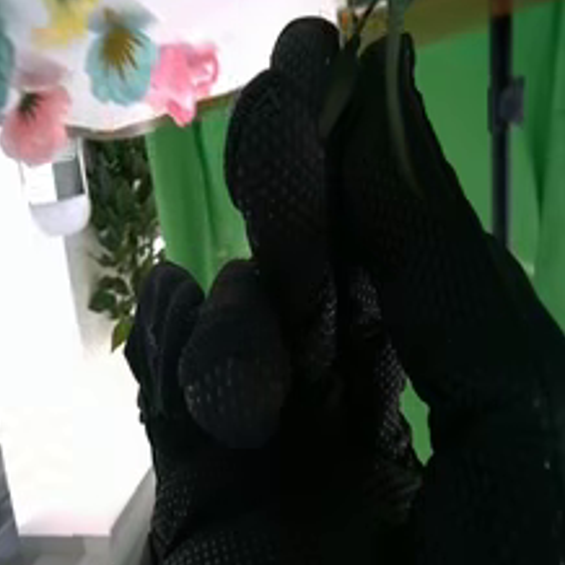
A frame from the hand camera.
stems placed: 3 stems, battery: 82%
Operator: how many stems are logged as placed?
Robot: 3 stems
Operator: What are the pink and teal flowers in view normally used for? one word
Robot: Decoration
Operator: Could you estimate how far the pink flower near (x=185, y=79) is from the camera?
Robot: 0.24 m
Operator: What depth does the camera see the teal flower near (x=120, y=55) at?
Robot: 0.18 m
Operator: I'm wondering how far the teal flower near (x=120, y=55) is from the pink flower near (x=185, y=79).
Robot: 0.06 m
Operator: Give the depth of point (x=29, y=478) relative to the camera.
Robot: 2.60 m
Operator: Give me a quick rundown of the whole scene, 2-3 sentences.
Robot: A black textured glove or gripper fills much of the view, with what looks like a thin green stem near its fingertips. Pink, teal and yellow flowers lie on a white surface at the top left. Behind are green curtains, a dark vertical pole, a leafy plant and a very bright white area.
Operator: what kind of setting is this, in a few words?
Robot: Indoors, with green backdrop curtains
